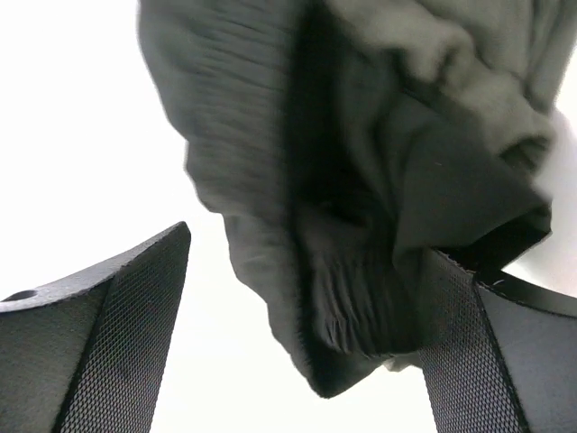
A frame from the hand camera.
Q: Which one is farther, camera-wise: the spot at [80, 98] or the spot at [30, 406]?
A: The spot at [80, 98]
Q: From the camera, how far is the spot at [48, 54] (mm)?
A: 265 millimeters
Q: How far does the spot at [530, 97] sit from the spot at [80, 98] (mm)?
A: 305 millimeters
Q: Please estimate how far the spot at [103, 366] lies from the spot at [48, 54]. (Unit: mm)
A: 276 millimeters
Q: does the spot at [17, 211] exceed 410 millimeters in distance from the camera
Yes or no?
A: No
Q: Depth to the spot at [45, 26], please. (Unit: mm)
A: 258 millimeters
